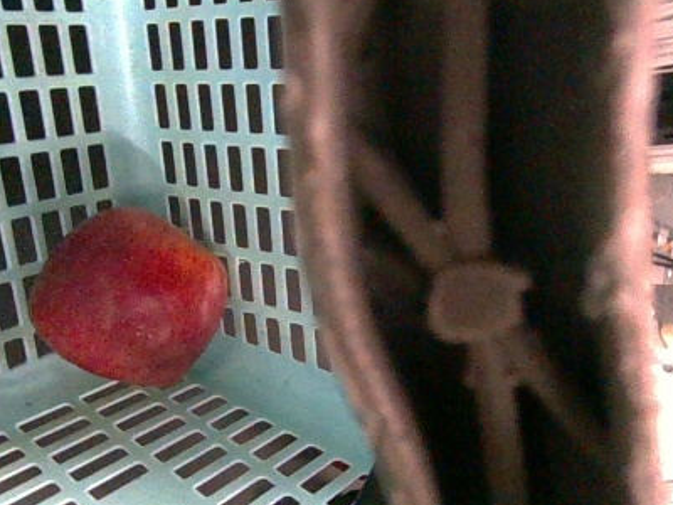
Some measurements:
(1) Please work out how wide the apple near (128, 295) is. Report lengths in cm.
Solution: around 7.5 cm
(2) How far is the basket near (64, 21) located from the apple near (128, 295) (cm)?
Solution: around 12.7 cm
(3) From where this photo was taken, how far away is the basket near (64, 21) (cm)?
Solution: around 29.3 cm
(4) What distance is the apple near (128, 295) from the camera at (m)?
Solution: around 0.271 m
